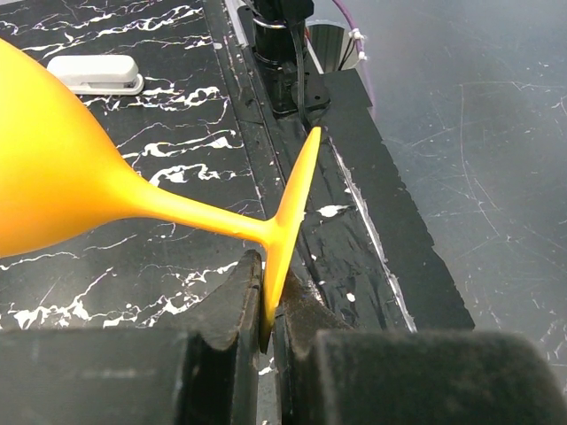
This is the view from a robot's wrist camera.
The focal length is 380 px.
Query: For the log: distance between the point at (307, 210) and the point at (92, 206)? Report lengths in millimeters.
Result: Approximately 289 millimeters.
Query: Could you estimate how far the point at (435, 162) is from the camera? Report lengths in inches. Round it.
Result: Looks like 16 inches.
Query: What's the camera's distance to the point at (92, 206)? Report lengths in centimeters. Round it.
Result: The depth is 12 centimeters.
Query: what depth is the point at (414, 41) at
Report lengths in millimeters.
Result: Its depth is about 502 millimeters.
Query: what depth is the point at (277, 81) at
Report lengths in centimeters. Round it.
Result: 46 centimeters or so.
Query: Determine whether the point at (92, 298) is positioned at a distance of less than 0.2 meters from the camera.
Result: no
